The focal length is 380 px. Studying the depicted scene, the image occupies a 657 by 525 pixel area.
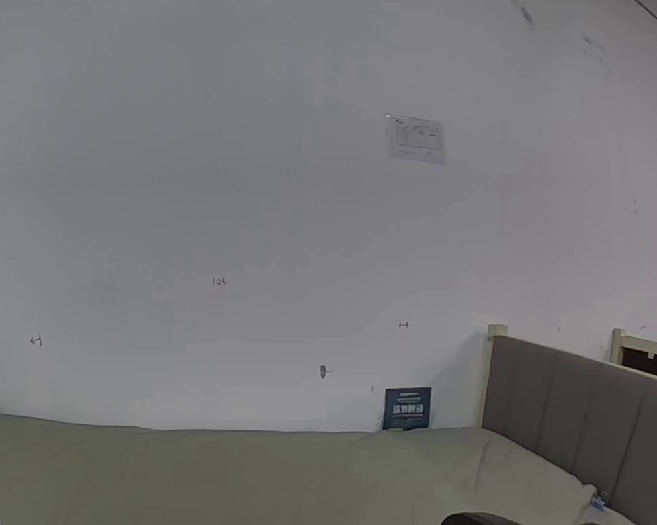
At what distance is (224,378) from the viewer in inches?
44.71

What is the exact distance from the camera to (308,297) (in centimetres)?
121.6

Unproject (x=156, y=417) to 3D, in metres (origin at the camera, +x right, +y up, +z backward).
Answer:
(-0.547, -0.504, -1.074)

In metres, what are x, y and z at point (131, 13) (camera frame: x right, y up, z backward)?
(-0.649, 0.999, -1.143)

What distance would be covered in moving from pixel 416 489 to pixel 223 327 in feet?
2.412

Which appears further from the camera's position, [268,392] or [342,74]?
[342,74]

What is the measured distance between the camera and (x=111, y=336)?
41.79 inches

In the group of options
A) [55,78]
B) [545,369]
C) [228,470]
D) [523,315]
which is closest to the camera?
[228,470]

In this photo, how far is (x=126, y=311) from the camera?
1080 millimetres

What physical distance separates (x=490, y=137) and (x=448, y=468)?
1.180m

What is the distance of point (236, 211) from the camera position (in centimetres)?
118.1

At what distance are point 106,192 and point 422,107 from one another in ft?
3.776

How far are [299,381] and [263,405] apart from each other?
5.57 inches

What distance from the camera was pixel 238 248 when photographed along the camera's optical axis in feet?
3.854

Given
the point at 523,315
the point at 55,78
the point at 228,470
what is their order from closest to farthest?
the point at 228,470 < the point at 55,78 < the point at 523,315

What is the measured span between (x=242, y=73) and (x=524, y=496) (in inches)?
57.30

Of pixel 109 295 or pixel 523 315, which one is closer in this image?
pixel 109 295

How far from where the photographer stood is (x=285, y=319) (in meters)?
1.194

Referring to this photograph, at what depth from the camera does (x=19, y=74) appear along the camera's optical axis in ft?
3.381

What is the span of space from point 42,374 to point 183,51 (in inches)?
49.48

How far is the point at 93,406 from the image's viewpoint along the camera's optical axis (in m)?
1.026

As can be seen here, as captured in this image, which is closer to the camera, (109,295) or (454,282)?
(109,295)

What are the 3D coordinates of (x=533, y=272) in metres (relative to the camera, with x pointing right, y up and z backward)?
(0.824, -0.005, -1.426)
